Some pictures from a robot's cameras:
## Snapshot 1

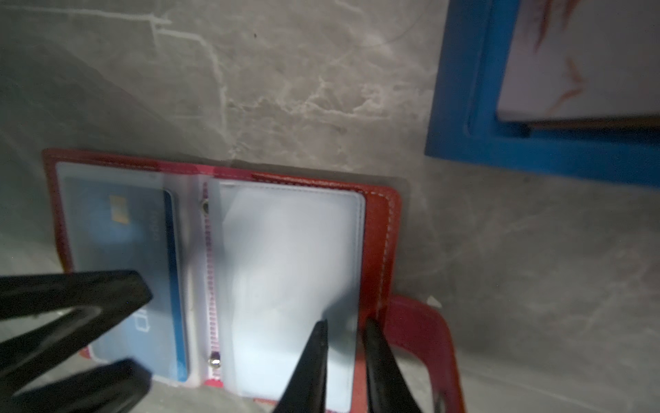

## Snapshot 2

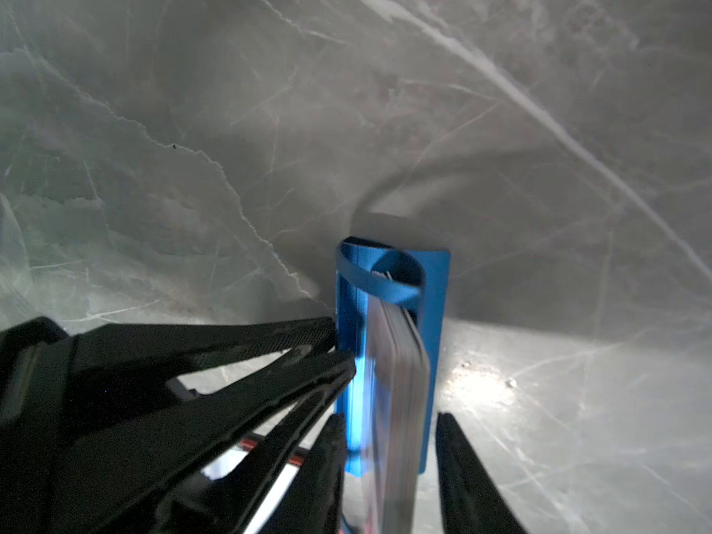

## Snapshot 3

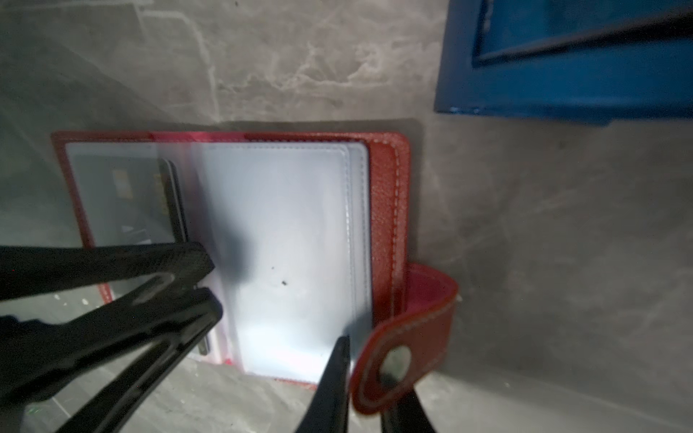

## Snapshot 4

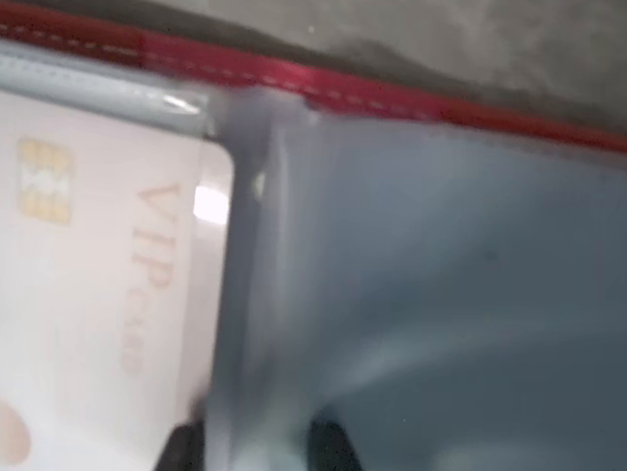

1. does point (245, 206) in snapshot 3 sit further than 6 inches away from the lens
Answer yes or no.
No.
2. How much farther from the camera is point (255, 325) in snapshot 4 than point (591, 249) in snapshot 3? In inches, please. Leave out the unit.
1.1
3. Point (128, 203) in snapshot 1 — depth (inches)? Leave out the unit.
3.6
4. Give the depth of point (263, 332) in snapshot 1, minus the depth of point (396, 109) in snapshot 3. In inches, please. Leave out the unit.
1.1
